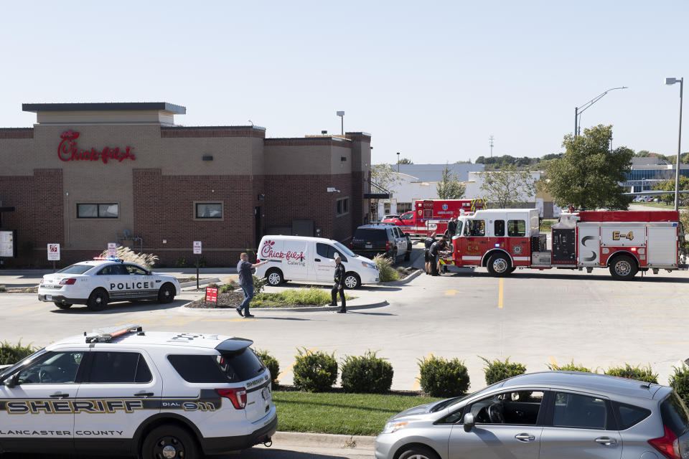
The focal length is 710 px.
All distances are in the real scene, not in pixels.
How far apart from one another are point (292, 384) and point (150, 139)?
24.3m

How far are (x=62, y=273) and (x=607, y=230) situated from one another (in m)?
20.3

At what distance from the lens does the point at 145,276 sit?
23.5 metres

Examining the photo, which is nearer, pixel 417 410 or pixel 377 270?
pixel 417 410

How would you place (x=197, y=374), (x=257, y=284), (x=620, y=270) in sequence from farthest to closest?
(x=620, y=270) > (x=257, y=284) > (x=197, y=374)

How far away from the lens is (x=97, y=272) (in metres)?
22.3

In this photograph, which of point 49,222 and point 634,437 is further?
point 49,222

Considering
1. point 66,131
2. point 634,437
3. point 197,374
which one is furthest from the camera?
point 66,131

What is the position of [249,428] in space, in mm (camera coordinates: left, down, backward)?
(1099, 2302, -8258)

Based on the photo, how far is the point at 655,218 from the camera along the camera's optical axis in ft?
92.0

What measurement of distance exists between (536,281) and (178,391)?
2295 centimetres

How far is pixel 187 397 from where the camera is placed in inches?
323

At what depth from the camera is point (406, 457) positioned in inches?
305

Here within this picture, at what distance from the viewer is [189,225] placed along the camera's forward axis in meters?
34.8

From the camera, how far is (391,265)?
33438mm

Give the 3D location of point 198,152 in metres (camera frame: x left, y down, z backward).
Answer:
(7.07, -3.73, -34.56)

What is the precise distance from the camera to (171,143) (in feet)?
113

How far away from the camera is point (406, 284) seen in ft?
93.5

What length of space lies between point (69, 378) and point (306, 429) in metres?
3.26

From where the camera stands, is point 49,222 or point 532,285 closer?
point 532,285

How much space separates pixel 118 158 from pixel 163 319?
16312 millimetres

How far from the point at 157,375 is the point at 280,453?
6.97ft

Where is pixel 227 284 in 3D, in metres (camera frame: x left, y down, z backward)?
(4.26, 1.99, -25.95)
